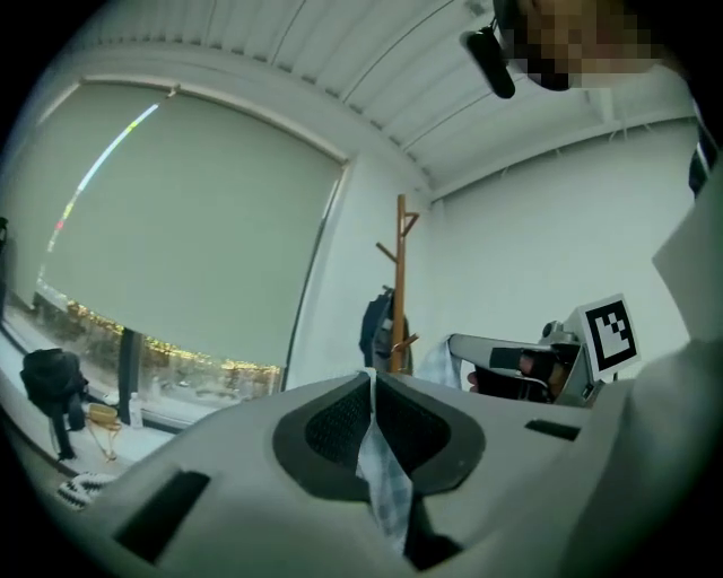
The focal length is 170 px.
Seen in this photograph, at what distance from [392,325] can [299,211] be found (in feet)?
3.24

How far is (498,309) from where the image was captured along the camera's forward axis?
1.05m

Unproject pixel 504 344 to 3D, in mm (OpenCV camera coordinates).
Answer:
(126, 50, 127)

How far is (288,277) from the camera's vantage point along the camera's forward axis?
0.96 meters

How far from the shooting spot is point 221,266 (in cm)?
73.6

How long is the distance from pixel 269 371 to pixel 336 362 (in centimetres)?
43.8

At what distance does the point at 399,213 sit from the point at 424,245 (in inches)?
39.71

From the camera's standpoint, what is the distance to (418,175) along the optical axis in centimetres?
160.6

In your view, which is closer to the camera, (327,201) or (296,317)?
(296,317)

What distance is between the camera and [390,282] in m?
1.19

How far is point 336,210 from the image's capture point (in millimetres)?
1117

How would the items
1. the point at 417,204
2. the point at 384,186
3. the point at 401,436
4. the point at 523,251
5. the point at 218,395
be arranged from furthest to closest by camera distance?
the point at 417,204
the point at 384,186
the point at 523,251
the point at 218,395
the point at 401,436

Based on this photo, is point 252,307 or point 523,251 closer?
point 252,307

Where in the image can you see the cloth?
[383,473]

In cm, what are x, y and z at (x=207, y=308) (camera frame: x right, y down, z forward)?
(-77.2, 8.9, 66.4)

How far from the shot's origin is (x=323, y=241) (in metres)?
1.09

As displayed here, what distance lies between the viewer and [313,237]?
3.630ft

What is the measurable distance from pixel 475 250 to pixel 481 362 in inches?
59.90
